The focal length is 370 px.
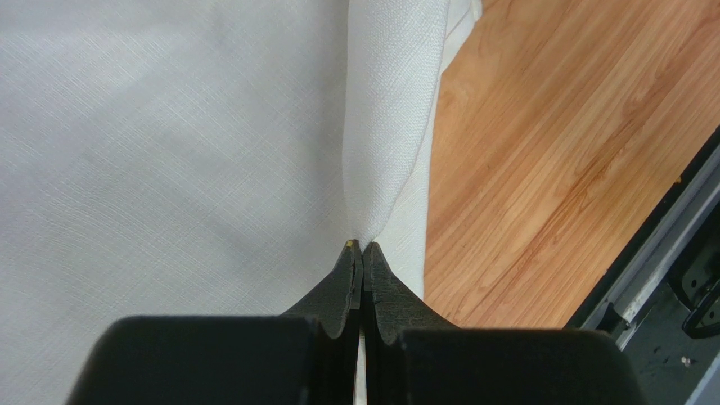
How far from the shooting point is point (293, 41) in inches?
6.31

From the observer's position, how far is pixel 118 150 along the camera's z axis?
5.61 inches

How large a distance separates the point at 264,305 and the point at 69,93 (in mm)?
114

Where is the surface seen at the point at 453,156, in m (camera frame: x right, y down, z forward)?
(0.048, -0.027, 0.196)

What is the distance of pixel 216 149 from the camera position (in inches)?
6.10

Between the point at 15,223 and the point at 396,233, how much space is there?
0.153 m

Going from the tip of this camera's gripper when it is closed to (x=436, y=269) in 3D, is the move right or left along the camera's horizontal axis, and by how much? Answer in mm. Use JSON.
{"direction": "right", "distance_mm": 40}

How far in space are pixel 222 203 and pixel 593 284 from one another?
0.244 meters

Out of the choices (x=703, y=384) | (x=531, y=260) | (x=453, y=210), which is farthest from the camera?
(x=703, y=384)

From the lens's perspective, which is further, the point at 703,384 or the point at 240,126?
the point at 703,384

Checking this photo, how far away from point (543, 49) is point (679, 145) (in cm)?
14.4

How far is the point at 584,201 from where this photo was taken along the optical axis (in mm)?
236

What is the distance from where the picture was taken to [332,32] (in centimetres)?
16.6

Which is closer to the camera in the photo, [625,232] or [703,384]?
[625,232]

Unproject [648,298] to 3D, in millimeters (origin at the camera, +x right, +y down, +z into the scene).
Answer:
(212, 69, 270)

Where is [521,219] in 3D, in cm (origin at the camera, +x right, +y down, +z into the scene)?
(9.3, 0.8, 21.8)

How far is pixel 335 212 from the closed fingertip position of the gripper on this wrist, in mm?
35

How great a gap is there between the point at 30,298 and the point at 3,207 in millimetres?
36

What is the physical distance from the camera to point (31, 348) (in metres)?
0.141

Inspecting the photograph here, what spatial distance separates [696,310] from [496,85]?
252 mm

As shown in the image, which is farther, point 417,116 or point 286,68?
point 286,68

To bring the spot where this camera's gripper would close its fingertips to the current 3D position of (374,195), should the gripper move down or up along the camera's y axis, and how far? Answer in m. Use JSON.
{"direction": "up", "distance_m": 0.023}

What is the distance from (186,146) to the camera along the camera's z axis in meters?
0.151

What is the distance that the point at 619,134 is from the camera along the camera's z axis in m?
0.239

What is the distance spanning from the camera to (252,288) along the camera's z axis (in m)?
0.168

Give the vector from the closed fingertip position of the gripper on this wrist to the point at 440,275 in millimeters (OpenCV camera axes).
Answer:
(43, 20, 54)

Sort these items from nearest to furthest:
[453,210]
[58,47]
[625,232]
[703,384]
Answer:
[58,47], [453,210], [625,232], [703,384]
